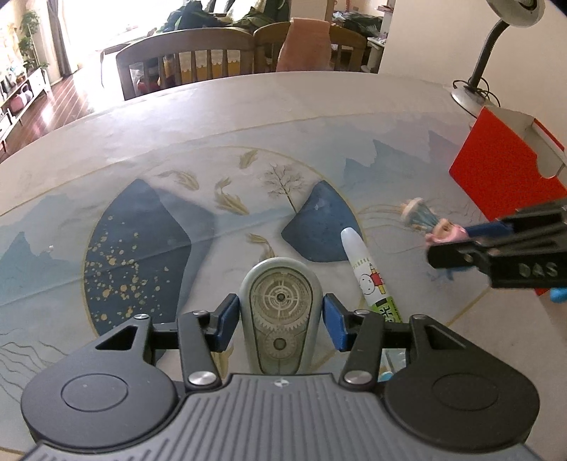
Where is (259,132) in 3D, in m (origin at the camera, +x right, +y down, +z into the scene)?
(-0.025, -0.125, 0.299)

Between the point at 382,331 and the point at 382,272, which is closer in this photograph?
the point at 382,331

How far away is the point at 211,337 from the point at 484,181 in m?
0.321

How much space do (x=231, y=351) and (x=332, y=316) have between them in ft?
0.252

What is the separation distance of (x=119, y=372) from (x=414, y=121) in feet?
1.523

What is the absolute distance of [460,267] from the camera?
0.472 feet

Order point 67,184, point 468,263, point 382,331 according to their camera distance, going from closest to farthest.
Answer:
point 382,331, point 468,263, point 67,184

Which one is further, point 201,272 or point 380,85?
point 380,85

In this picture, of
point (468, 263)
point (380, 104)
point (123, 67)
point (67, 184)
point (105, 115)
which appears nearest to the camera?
point (468, 263)

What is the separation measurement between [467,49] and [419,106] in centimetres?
55.0

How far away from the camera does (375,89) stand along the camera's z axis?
0.423 m

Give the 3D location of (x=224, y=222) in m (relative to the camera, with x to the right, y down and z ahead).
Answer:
(-0.047, -0.013, 0.218)

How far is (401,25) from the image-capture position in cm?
74.1

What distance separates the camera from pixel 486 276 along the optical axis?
0.204 meters

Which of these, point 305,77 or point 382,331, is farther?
point 305,77

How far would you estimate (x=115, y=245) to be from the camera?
196 mm

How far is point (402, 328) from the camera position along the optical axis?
0.299 feet

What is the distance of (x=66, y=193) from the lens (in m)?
0.227

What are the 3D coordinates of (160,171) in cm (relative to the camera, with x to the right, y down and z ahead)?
(-12.5, -6.8, 25.0)

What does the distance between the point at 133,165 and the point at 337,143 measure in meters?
0.235

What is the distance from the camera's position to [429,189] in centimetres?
26.6

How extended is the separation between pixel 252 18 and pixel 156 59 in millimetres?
1009

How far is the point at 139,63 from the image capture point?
63.8 centimetres
